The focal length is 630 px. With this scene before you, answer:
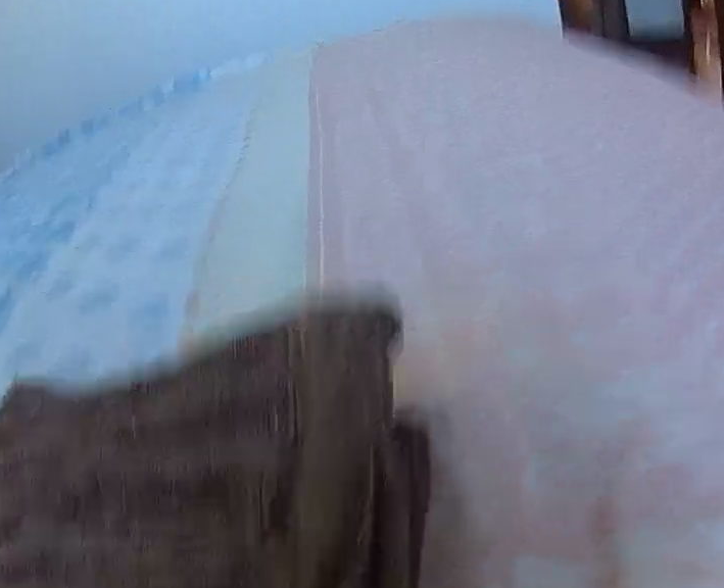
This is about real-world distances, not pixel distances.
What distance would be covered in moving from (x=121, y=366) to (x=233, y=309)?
0.066m

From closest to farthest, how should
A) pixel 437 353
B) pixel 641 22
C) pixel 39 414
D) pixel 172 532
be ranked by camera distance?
1. pixel 172 532
2. pixel 39 414
3. pixel 437 353
4. pixel 641 22

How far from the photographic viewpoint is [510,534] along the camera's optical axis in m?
0.164

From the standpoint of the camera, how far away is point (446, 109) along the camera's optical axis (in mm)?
565

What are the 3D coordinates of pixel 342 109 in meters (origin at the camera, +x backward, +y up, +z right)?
(-0.661, 0.202, -0.018)

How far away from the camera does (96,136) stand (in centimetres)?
112.3

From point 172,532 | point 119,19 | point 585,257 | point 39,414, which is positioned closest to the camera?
point 172,532

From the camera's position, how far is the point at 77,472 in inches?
7.08

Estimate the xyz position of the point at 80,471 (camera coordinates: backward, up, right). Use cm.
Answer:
(-18.0, -5.3, -9.0)

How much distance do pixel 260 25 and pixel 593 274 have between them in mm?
2009

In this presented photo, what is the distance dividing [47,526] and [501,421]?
15.2 cm

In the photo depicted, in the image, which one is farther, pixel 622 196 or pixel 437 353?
pixel 622 196

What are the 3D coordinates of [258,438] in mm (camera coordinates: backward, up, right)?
(-164, -39, -28)

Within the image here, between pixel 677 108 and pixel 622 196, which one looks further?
pixel 677 108

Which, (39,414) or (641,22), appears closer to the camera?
(39,414)

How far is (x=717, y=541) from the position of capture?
143 mm

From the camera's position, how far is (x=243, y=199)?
1.556ft

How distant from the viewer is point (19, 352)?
1.182 ft

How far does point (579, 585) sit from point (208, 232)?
352 mm

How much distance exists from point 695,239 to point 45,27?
7.426 feet

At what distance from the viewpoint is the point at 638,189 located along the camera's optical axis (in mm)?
343

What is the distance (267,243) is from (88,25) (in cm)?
201.0

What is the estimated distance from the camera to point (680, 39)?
11.319 feet
